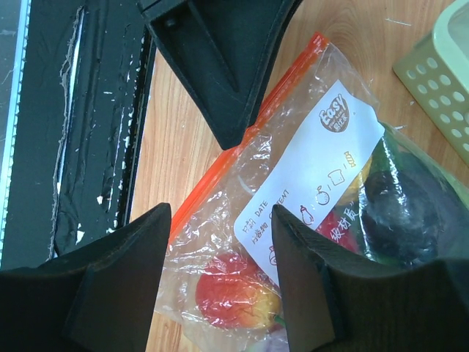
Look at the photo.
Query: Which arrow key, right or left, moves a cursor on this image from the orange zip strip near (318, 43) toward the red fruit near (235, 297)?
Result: left
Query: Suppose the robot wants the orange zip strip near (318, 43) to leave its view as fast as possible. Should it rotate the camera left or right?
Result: left
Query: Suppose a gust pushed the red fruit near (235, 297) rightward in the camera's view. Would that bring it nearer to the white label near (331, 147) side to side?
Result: yes
